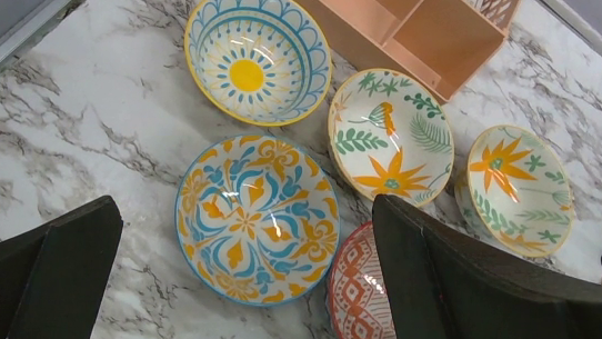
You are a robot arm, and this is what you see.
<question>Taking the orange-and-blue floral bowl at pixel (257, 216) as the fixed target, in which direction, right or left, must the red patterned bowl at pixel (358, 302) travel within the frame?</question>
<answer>left</answer>
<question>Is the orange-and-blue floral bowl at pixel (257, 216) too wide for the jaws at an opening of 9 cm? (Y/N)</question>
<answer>Y</answer>
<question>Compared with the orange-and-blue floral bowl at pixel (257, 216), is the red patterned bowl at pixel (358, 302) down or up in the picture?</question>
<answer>down</answer>
